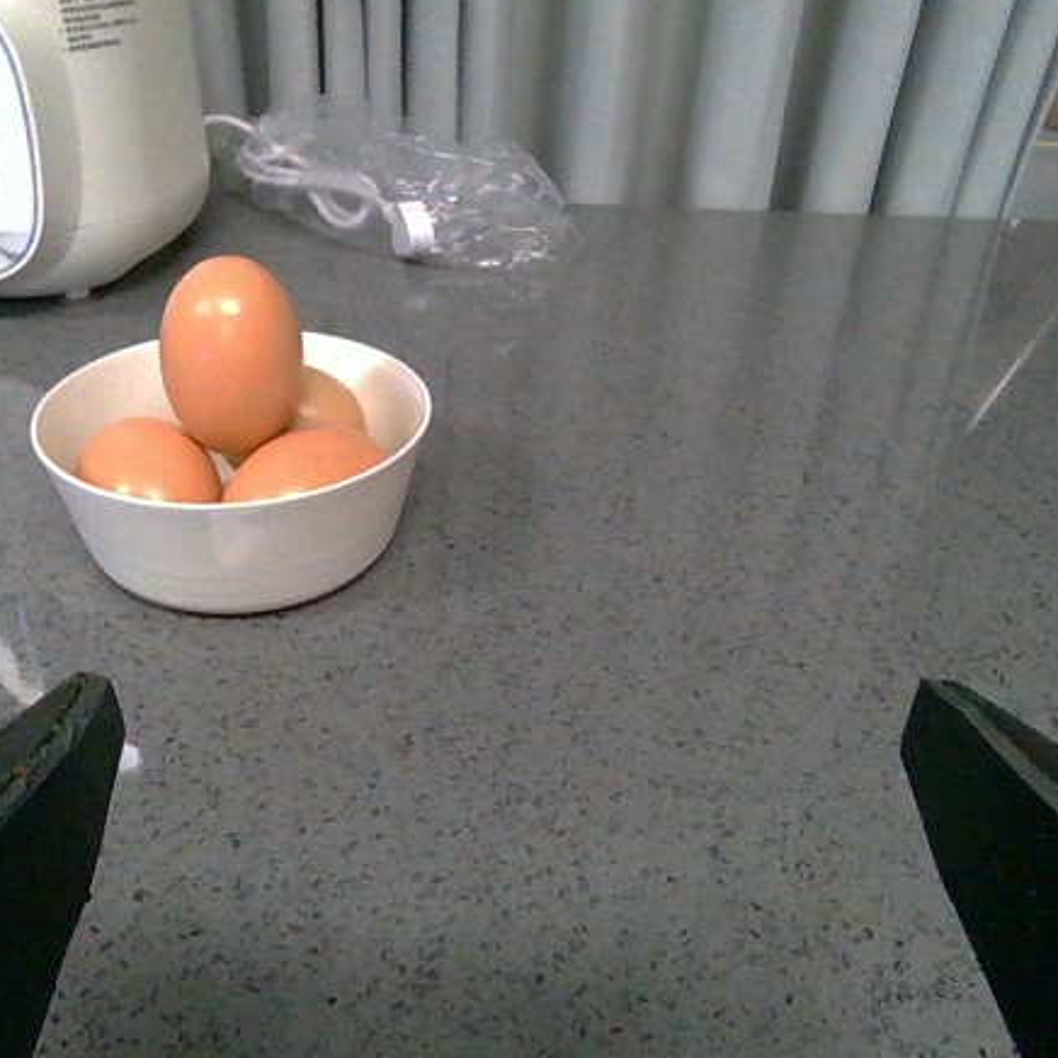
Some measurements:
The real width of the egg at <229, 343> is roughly 41 millimetres.
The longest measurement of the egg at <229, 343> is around 59 millimetres.
